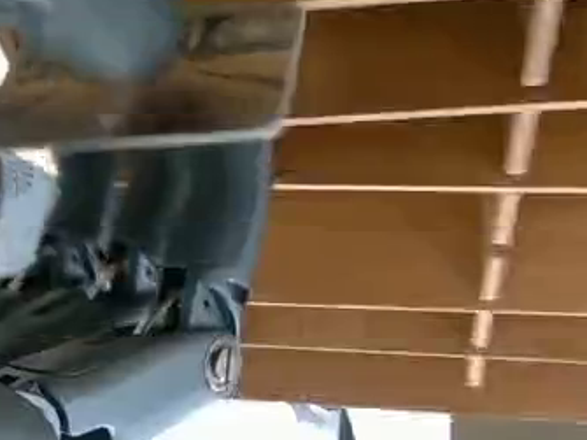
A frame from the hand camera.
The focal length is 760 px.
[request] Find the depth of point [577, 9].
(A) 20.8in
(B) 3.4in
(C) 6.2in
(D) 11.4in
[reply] C
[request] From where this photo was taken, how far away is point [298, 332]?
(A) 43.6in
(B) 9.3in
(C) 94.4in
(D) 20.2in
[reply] B
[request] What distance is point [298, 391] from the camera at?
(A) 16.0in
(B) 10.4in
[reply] B
